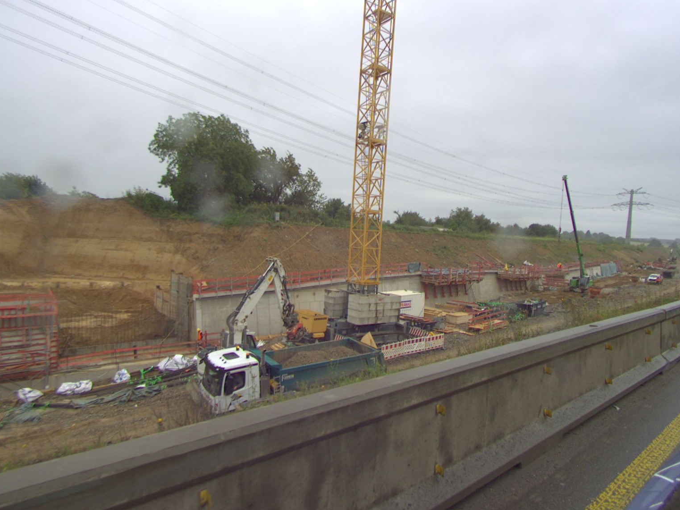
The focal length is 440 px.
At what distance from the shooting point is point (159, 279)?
48.4 metres

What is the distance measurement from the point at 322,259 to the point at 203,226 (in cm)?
1644

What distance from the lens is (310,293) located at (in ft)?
142

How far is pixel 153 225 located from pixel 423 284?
34659 millimetres

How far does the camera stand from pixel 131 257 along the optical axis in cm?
5027

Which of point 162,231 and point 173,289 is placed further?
point 162,231

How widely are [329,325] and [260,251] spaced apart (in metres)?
18.9

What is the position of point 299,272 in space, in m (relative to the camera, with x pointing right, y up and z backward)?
(-3.84, -1.61, -41.86)

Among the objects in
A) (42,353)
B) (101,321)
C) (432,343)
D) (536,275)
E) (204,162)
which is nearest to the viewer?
(42,353)

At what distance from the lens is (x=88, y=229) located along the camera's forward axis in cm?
5300

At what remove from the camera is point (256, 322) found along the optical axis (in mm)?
38778

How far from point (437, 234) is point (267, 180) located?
3007cm

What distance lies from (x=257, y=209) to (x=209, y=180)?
8833mm

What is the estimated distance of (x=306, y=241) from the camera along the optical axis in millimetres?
53636

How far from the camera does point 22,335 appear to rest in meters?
27.3

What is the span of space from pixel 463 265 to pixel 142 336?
155ft

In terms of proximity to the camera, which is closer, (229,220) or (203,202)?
(229,220)

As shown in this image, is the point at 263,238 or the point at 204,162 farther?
the point at 204,162

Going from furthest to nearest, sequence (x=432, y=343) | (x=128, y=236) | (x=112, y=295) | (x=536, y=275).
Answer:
(x=536, y=275) > (x=128, y=236) > (x=112, y=295) > (x=432, y=343)

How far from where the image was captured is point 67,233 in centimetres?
5246

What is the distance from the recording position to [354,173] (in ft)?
108

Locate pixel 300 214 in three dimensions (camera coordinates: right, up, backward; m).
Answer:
(-5.31, 5.18, -59.26)

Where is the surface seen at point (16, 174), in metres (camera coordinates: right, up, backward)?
(-50.86, 12.22, -66.86)
